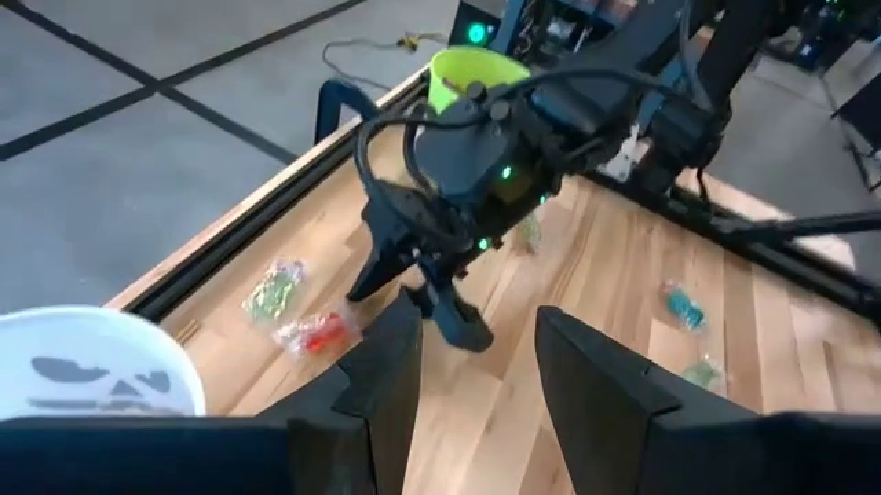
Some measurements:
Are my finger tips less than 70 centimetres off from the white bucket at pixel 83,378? Yes.
